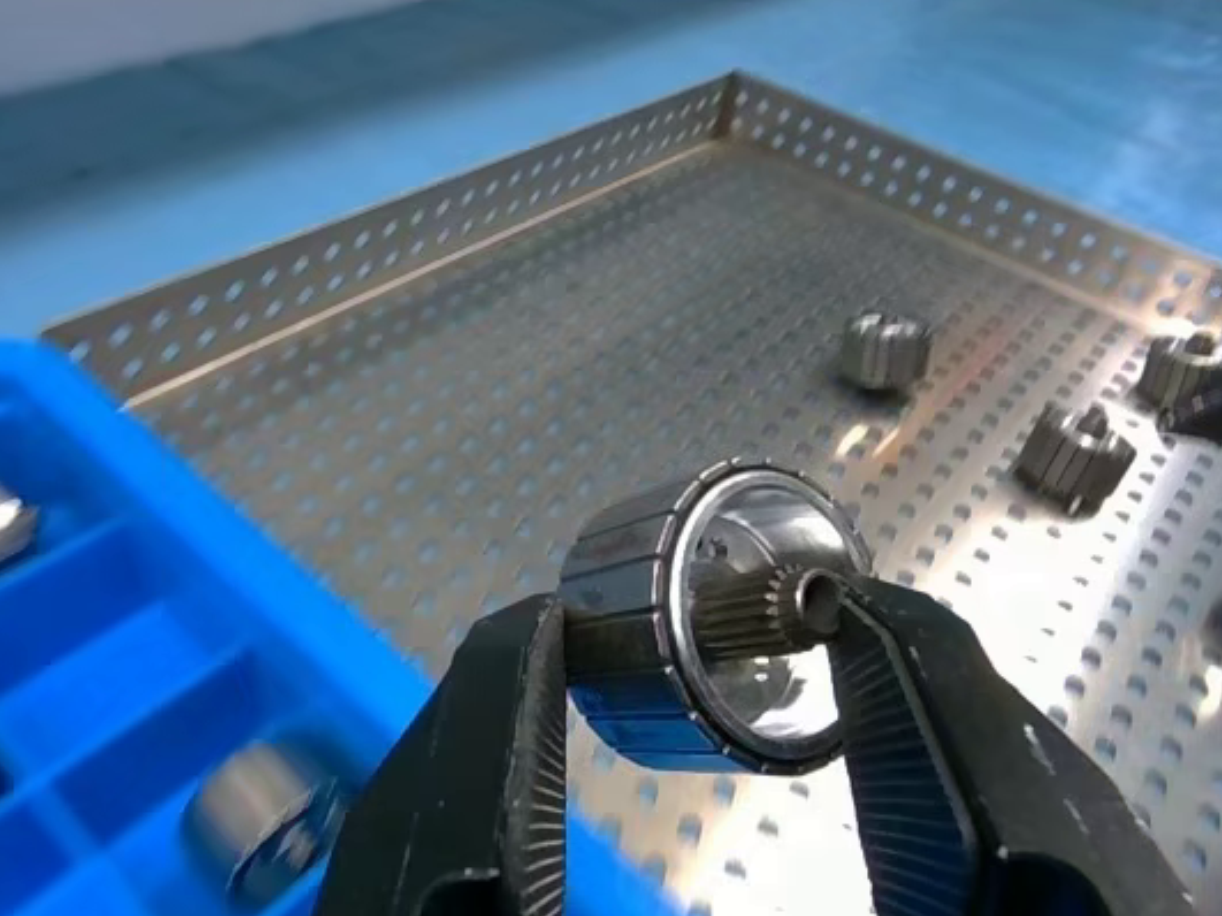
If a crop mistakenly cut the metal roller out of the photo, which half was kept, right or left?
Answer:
left
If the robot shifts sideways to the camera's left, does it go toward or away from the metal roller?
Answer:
away from
